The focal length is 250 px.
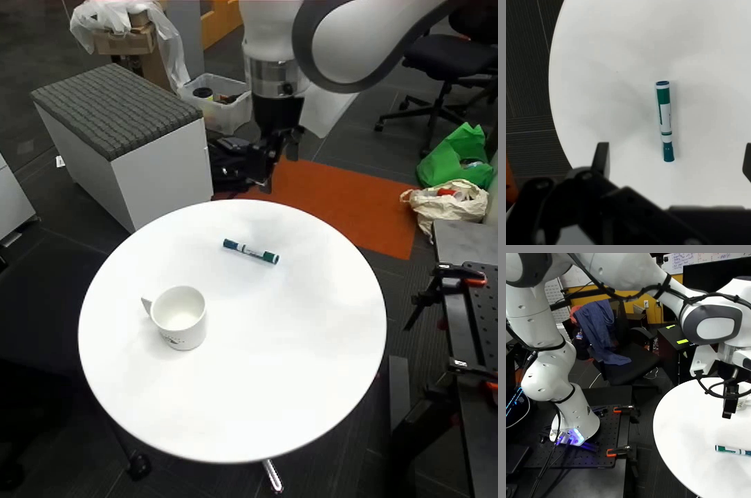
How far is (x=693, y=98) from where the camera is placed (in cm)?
37.9

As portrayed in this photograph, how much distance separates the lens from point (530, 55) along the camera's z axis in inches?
44.82

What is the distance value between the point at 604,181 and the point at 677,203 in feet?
1.217

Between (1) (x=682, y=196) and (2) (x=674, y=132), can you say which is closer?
(2) (x=674, y=132)

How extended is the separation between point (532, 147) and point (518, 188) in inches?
11.15

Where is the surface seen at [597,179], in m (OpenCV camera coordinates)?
(-0.014, 0.026, 0.113)

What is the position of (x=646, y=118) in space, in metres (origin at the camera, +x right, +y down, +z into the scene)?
(0.029, -0.007, 0.399)

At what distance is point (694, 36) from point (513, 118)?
3.718 feet

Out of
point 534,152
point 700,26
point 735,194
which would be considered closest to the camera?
point 700,26

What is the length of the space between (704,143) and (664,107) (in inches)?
3.91

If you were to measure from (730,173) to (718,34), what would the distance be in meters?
0.223

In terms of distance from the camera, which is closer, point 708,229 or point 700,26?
point 708,229

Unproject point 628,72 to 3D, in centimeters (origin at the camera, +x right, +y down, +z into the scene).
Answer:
(0.0, -7.6, 37.6)

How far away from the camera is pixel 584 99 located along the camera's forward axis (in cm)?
39.8

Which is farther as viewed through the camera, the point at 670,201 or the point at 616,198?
the point at 670,201

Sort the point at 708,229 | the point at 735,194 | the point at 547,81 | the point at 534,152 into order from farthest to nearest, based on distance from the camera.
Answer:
the point at 534,152, the point at 547,81, the point at 735,194, the point at 708,229

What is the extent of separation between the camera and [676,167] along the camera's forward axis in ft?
1.391

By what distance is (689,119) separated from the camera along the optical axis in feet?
1.286

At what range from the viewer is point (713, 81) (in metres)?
0.368

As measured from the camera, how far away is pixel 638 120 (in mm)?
401

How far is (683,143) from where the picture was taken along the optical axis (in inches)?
16.05

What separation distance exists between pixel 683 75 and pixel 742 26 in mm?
98

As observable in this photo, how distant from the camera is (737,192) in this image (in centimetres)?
42.8
